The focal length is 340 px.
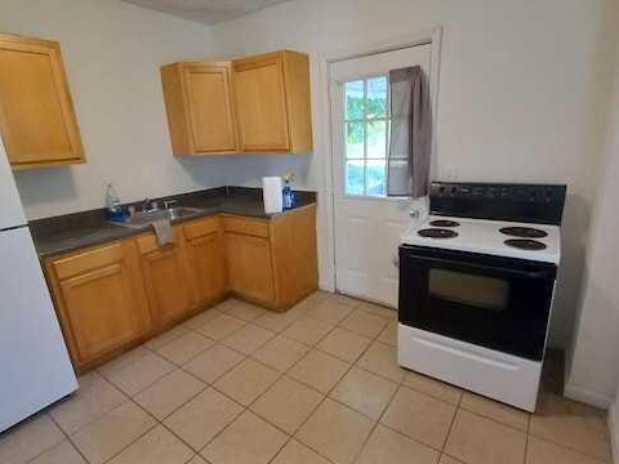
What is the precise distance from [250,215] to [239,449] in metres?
1.57

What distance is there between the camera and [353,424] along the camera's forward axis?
1.71 meters

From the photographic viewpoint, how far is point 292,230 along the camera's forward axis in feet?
9.08

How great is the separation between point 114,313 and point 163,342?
1.41 feet

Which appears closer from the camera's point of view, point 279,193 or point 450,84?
point 450,84

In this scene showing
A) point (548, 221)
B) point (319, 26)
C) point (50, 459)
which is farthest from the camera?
point (319, 26)

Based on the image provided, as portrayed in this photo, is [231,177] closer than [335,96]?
No

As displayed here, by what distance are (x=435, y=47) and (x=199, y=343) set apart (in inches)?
102

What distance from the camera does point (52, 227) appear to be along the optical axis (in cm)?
233

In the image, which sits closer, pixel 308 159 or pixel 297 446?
pixel 297 446

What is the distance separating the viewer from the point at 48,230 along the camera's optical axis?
231 centimetres

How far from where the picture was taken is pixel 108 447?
1638mm

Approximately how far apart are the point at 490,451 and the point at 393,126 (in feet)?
6.32

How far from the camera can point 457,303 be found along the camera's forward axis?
1.77 metres

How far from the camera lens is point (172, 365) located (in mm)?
2221

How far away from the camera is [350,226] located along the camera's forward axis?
2860mm

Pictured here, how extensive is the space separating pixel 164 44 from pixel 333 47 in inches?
58.1

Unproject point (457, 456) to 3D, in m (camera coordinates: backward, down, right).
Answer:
(-1.51, 1.01, 0.66)

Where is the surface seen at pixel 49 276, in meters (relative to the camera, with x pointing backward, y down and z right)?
(-1.88, 0.25, -1.47)

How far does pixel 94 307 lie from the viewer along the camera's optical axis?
2.12 meters

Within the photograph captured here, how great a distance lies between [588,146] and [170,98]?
297 cm

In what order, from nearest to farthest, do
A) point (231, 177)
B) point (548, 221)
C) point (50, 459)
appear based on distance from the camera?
point (50, 459)
point (548, 221)
point (231, 177)

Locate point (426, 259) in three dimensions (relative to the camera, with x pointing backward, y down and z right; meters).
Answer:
(-1.80, 0.15, 0.62)
